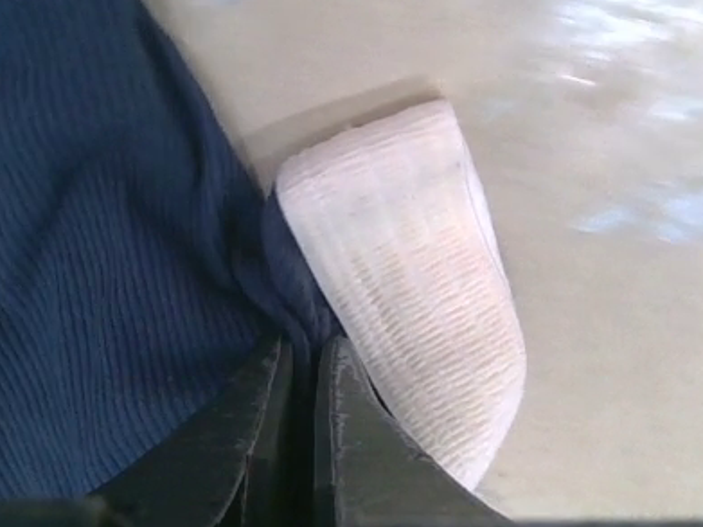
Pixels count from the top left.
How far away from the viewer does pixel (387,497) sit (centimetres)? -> 7.6 cm.
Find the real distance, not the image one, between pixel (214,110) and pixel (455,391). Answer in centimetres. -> 7.2 cm.
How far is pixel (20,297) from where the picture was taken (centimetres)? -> 14.9 cm.
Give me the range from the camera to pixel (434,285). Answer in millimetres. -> 152 mm.
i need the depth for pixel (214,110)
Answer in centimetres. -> 14.8 cm.
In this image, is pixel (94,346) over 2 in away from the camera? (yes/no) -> Yes.
